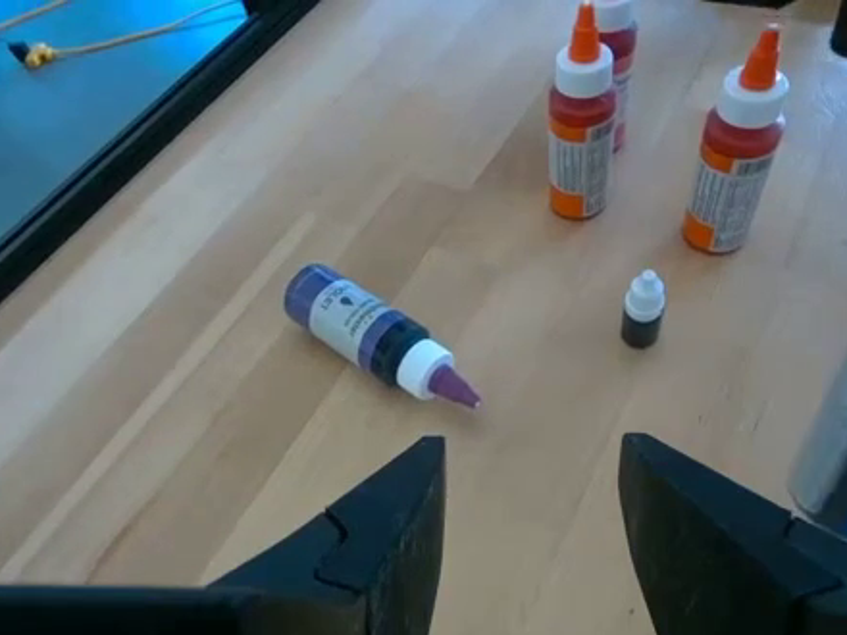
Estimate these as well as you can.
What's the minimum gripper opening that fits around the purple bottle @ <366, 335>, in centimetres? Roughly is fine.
3 cm
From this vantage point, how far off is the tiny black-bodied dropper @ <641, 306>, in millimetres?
294 mm
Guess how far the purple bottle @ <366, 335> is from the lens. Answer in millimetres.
306 mm
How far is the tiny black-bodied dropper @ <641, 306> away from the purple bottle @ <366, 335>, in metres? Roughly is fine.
0.13 m
